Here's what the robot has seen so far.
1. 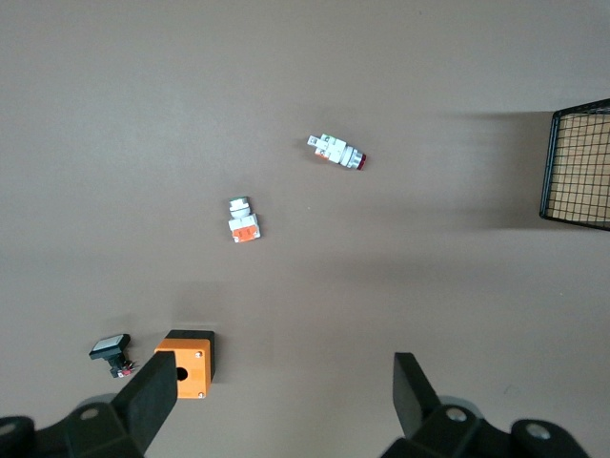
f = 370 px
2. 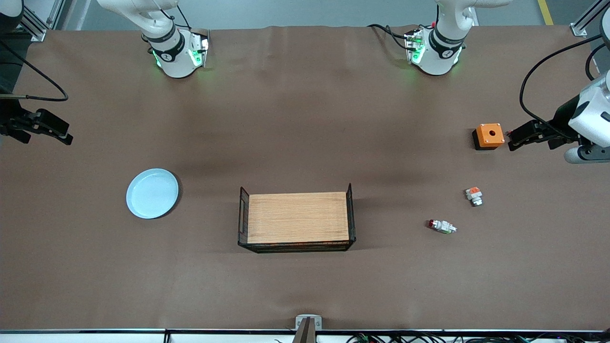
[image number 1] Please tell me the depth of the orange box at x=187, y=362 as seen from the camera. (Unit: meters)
0.521 m
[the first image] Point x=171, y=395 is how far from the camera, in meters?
0.148 m
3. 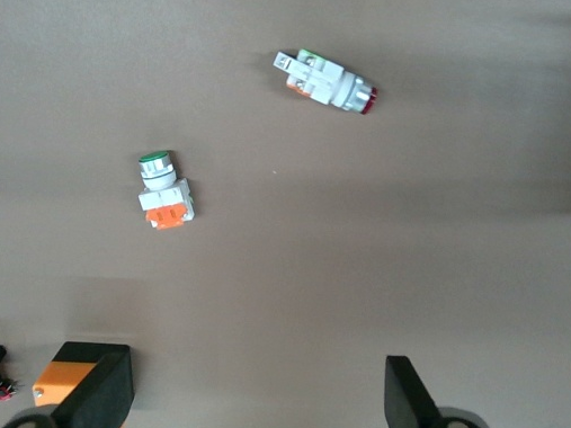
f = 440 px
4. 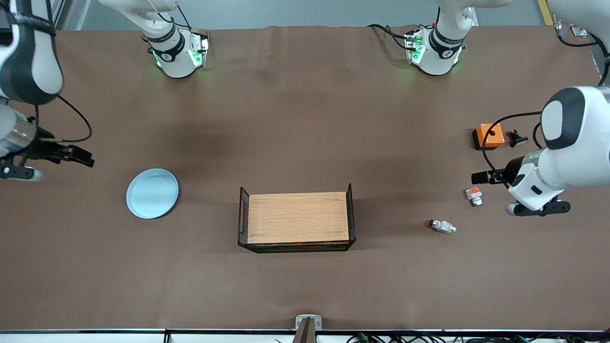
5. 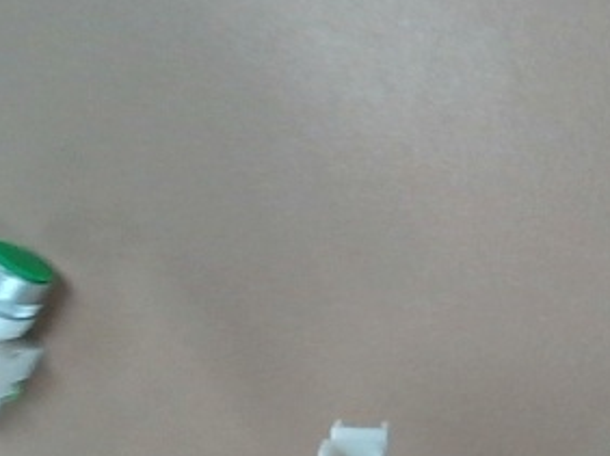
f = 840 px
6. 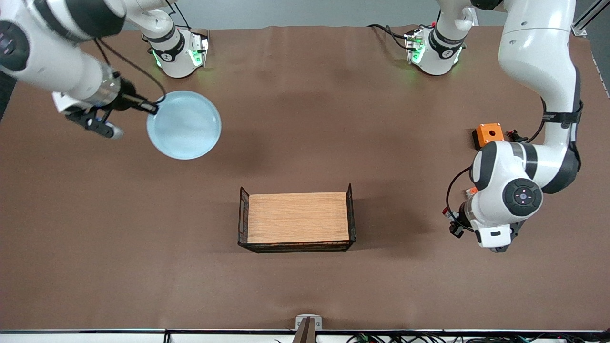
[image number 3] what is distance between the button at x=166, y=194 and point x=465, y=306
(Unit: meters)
0.317 m
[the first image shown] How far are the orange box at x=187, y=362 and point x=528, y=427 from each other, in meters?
0.499 m
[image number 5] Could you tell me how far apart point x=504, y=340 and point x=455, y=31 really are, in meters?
0.103 m
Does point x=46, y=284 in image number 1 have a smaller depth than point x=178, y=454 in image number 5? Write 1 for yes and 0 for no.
0
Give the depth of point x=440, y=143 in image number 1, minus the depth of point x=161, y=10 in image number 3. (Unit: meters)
0.199 m
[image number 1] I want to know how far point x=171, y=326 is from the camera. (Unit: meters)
0.578 m
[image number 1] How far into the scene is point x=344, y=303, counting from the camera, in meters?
0.578 m
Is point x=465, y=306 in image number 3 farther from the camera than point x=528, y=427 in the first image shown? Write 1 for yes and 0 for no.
1
